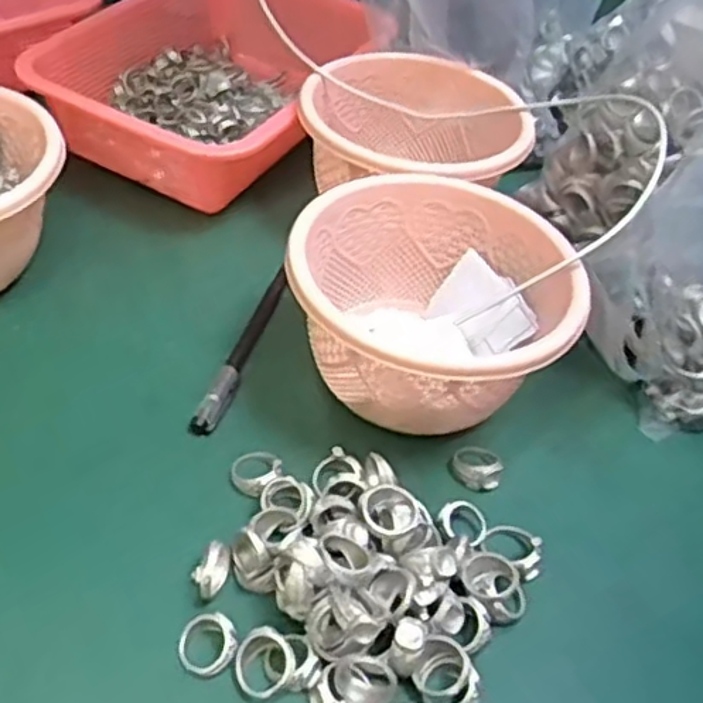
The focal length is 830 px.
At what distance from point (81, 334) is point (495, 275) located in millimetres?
241

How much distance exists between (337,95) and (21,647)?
408 mm

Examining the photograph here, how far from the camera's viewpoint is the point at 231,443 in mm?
439

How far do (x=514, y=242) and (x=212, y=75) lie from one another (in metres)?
0.300

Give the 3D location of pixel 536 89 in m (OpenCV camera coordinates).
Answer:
(0.145, -0.207, 0.662)

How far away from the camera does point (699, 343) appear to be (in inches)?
18.52

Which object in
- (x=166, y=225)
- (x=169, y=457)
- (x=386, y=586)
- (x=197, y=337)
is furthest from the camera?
(x=166, y=225)

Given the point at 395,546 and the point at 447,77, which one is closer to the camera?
the point at 395,546

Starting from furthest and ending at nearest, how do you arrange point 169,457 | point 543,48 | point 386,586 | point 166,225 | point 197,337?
point 543,48 → point 166,225 → point 197,337 → point 169,457 → point 386,586

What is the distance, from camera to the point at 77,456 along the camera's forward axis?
0.423 metres

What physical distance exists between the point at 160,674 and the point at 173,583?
0.130 ft

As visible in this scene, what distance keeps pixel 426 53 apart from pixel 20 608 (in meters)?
0.441

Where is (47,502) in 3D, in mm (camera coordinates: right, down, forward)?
(-149, 74, 404)

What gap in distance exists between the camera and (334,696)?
348 mm

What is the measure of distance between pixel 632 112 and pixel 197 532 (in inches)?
14.14

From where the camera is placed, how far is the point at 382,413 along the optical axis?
438 millimetres

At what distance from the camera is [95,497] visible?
16.09 inches

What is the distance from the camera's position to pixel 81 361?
45.9cm

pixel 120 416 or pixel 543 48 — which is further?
pixel 543 48

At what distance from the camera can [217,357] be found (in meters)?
0.472

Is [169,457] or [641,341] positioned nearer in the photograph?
[169,457]

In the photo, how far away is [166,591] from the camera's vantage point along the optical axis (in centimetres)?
38.0

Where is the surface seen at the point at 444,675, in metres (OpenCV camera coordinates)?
(0.038, 0.135, 0.371)
